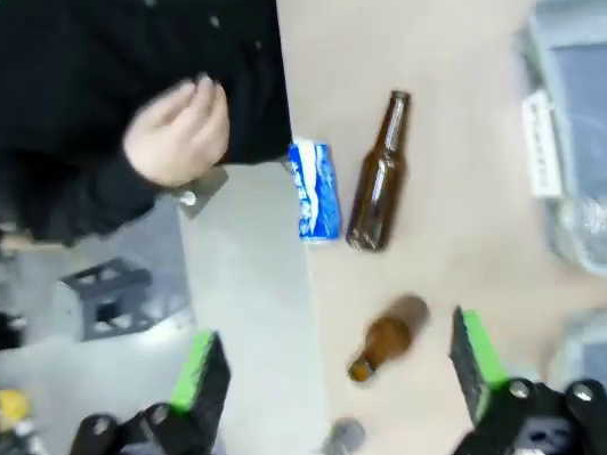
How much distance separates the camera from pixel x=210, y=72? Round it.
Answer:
52 centimetres.
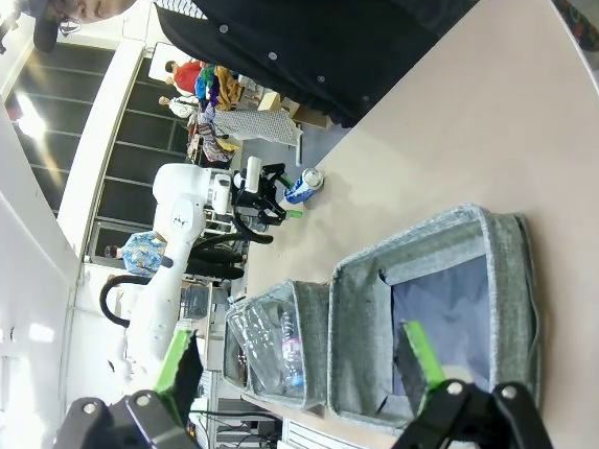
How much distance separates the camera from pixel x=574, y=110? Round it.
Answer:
29 centimetres.
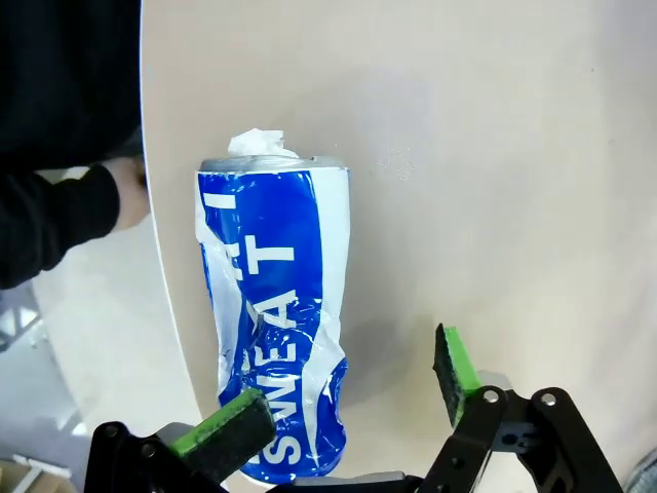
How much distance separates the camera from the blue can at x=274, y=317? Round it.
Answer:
11 centimetres.
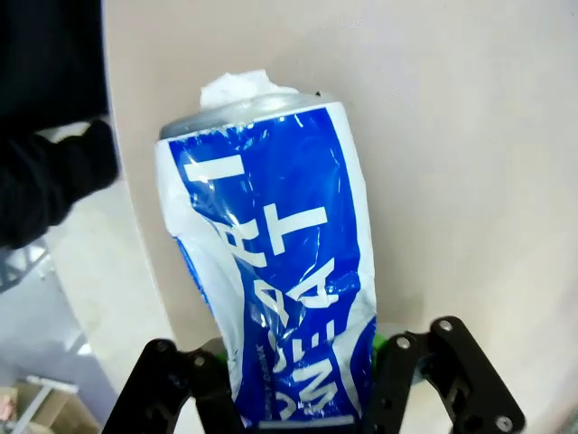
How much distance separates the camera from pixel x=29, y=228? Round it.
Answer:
20 centimetres.
